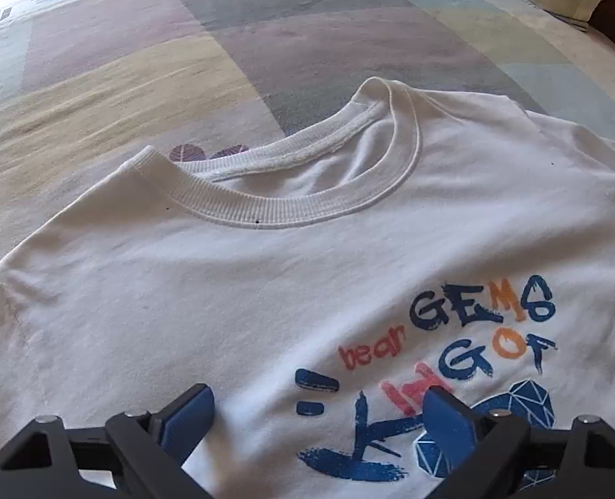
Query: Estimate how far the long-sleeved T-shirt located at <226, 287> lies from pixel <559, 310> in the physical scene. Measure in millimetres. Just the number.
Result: 165
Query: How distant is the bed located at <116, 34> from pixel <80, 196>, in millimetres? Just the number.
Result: 225
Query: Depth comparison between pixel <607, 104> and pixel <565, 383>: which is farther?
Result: pixel <607, 104>
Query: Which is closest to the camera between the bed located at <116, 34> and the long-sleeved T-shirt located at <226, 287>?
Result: long-sleeved T-shirt
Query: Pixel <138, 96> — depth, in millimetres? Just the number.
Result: 258
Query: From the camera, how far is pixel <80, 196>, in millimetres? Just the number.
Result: 195
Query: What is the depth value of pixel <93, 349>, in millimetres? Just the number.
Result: 153
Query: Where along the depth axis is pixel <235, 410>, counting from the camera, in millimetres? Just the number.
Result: 146
